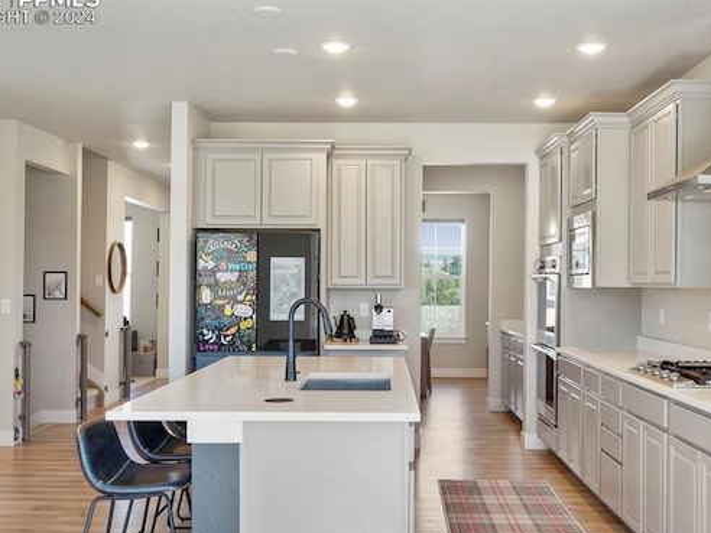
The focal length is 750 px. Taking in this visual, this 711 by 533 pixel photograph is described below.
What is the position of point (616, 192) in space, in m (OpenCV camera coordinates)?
(1.71, -0.48, 4.87)

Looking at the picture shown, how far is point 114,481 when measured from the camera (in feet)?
9.50

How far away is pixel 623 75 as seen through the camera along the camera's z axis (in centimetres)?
485

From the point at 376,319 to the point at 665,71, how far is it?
2.86 metres

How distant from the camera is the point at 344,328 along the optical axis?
20.1 feet

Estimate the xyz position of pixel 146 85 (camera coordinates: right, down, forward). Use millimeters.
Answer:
(-1427, -1235, 5208)

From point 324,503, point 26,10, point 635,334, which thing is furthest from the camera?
point 635,334

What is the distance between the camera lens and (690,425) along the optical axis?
2987mm

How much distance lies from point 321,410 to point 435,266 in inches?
349

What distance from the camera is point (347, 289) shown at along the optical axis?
6.27 m

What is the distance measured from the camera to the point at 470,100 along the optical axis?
5508 millimetres

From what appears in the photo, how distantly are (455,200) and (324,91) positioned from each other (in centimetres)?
609

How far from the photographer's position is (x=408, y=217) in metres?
6.35

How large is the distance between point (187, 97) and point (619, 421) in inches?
146

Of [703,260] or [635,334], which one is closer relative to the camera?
[703,260]

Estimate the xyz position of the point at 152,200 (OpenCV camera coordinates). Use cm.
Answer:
(-266, -87, 994)

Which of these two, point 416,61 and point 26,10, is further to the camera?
point 416,61

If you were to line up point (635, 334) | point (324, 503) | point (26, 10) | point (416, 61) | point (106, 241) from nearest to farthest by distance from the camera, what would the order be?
point (324, 503), point (26, 10), point (416, 61), point (635, 334), point (106, 241)

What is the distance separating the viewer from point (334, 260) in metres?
6.03

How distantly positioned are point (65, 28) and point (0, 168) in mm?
2835

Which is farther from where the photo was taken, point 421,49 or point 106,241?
point 106,241

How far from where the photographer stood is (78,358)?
24.4 feet

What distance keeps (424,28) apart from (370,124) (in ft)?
8.05
